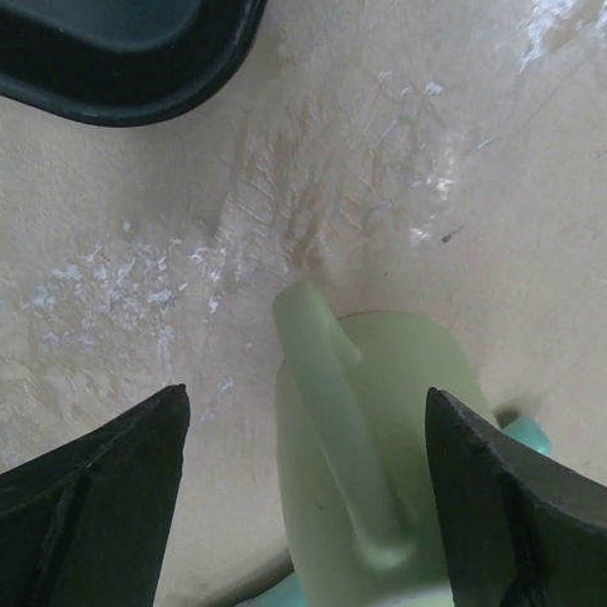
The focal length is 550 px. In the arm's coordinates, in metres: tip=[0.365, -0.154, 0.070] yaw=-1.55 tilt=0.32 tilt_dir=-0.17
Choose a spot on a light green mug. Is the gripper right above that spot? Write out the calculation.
Light green mug: at (366, 363)
Going straight down, the gripper lands at: (306, 397)
Offset right in the image ≈ 0.019 m
Offset up in the image ≈ -0.004 m
Image right, in the arm's axes = (cos(yaw), sin(yaw)) = (cos(-1.55), sin(-1.55)) = (0.021, -1.000)
Image up, in the arm's axes = (-sin(yaw), cos(yaw)) = (1.000, 0.021)
Move = offset right × image right + offset up × image up = 0.019 × (0.021, -1.000) + (-0.004) × (1.000, 0.021) = (-0.004, -0.019) m
Goal = tip + move = (0.365, -0.154) + (-0.004, -0.019) = (0.361, -0.173) m
Length of the move = √((-0.004)² + (-0.019)²) = 0.019 m
Lined up (within 0.02 m)? 0.019 < 0.02, so yes
